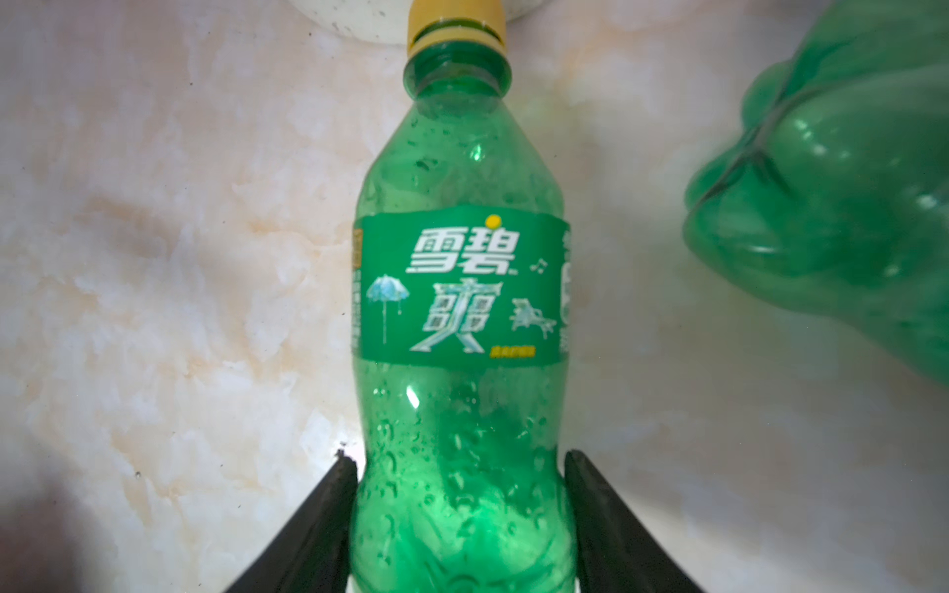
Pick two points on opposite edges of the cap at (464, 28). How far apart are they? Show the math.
True size ≈ 2.7 cm
Endpoints: (409, 28), (505, 28)
Apparent size = 505 - 409 = 96 px
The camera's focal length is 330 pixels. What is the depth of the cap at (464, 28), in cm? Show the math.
Depth = focal length · true size / apparent size = 330 · 2.7 / 96 = 9.3 cm
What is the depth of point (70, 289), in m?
0.189
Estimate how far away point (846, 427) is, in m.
0.098
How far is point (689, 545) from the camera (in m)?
0.107
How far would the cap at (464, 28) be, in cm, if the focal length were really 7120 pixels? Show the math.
Depth = focal length · true size / apparent size = 7120 · 2.7 / 96 = 200.2 cm
